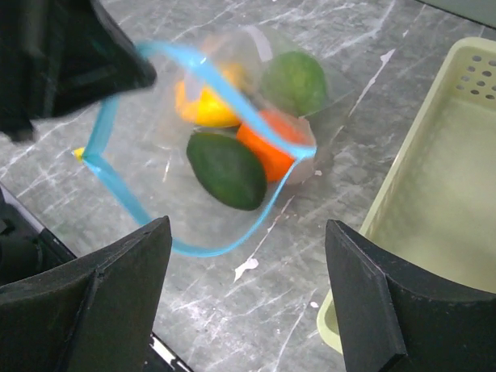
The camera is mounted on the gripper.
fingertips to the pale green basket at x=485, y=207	11.9 inches.
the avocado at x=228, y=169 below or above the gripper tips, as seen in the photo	Above.
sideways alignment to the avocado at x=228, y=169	Left by 1.0 inches.
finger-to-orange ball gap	7.6 inches.
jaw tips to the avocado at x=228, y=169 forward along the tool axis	5.1 inches.
